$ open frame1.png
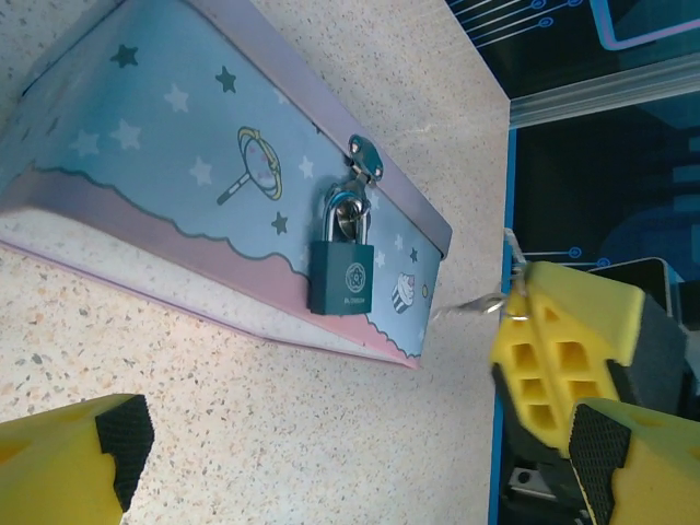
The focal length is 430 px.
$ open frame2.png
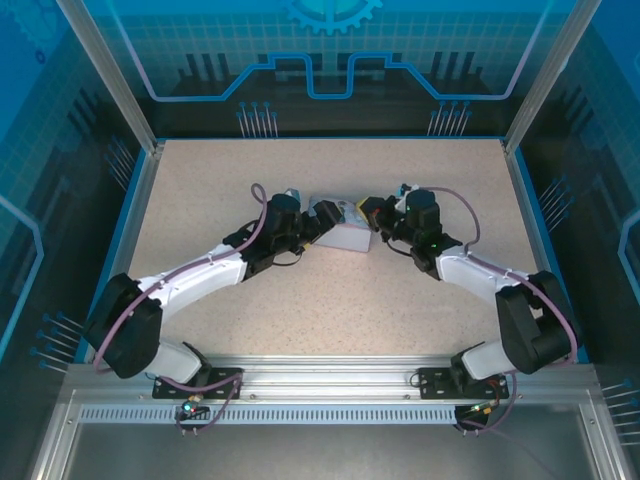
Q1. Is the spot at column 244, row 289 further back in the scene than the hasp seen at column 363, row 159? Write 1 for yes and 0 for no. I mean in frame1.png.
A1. 0

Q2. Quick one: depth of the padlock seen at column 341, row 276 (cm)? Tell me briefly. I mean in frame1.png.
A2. 14.0 cm, roughly.

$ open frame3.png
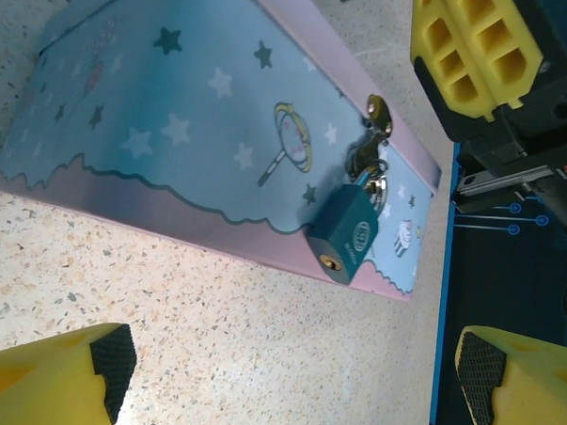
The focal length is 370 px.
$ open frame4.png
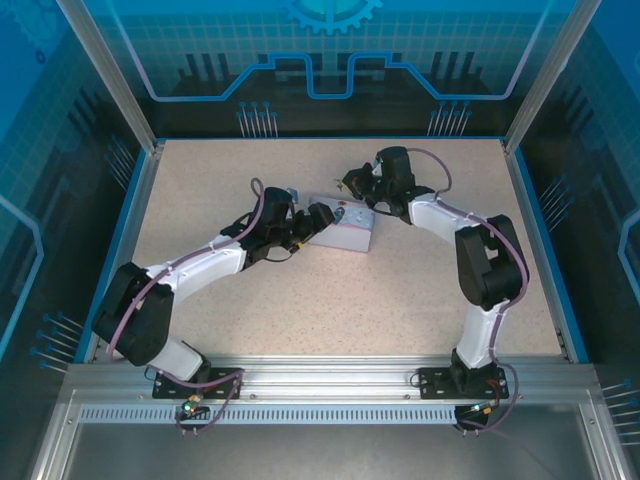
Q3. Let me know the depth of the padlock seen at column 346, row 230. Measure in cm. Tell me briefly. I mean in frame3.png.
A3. About 11.9 cm from the camera.

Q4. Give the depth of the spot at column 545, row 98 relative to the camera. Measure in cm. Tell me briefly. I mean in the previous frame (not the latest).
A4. It's 11.6 cm away.

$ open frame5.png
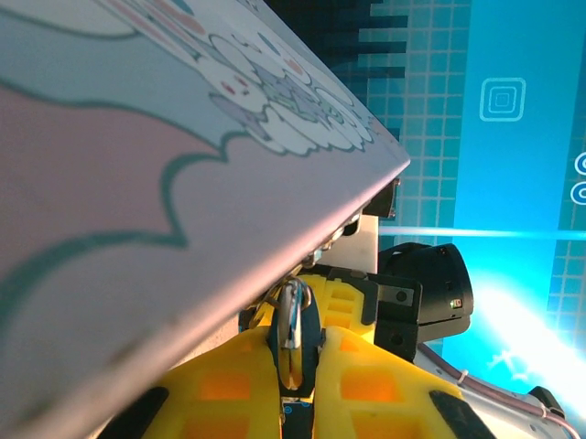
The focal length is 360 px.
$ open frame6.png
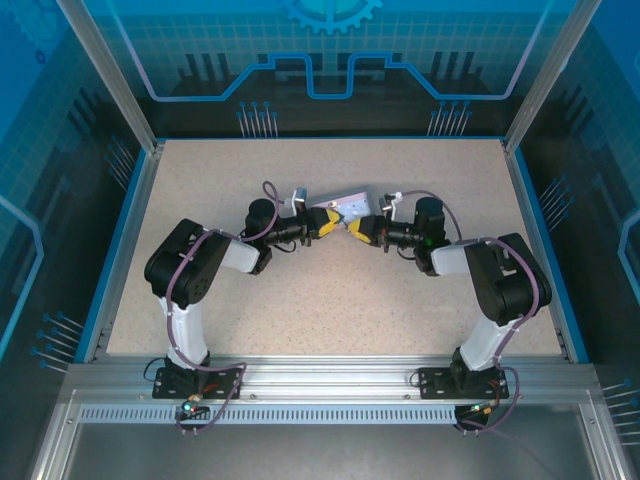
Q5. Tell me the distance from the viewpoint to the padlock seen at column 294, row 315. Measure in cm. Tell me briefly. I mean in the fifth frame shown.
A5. Close to 7.9 cm.

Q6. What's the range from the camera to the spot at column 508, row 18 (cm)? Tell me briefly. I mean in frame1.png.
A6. Close to 57.1 cm.

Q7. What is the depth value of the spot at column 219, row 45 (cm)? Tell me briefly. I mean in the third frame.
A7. About 8.6 cm from the camera.

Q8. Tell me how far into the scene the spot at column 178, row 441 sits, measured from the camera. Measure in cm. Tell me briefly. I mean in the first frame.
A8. It's 23.6 cm away.

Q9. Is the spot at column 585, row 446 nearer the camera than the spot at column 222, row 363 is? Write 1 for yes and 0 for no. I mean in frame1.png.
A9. 1

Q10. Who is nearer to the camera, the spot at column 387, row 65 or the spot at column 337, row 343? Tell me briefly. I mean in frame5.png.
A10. The spot at column 337, row 343, it seems.

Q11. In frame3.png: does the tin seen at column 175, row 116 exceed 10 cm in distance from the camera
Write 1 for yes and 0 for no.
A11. 0

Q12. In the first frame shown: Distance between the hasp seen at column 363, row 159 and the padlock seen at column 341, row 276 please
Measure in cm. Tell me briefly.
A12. Straight line: 4.8 cm.

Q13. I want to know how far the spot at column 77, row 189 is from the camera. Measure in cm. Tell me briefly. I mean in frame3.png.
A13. It's 8.2 cm away.

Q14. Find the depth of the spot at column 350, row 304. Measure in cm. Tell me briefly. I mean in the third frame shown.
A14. The spot at column 350, row 304 sits about 38.7 cm away.

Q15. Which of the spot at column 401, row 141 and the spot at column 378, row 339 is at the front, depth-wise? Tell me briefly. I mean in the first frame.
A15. The spot at column 378, row 339 is in front.

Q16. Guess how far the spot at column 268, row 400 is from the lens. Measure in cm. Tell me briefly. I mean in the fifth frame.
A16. About 5.9 cm.

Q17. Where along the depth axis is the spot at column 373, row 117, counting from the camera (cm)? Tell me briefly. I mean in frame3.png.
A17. Estimated at 13.5 cm.

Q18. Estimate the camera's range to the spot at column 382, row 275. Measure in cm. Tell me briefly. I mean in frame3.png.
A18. Around 16.0 cm.

